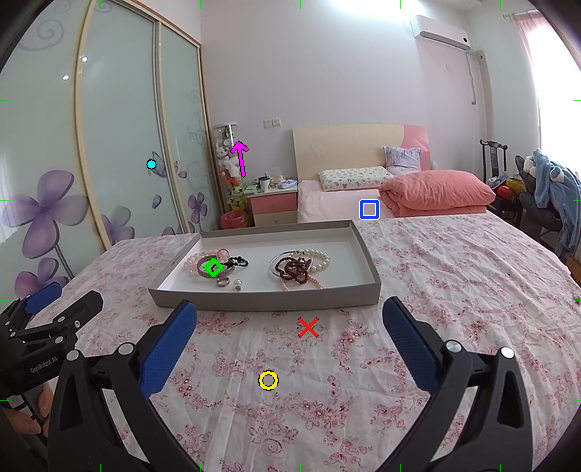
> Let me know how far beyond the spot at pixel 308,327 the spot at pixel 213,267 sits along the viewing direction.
Approximately 12.0cm
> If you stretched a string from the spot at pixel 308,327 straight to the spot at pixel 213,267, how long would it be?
Approximately 20.1cm
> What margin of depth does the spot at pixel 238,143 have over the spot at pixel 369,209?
Approximately 77.2cm
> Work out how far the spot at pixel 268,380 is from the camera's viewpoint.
Approximately 18.2cm
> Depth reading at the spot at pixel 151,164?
Approximately 124.7cm
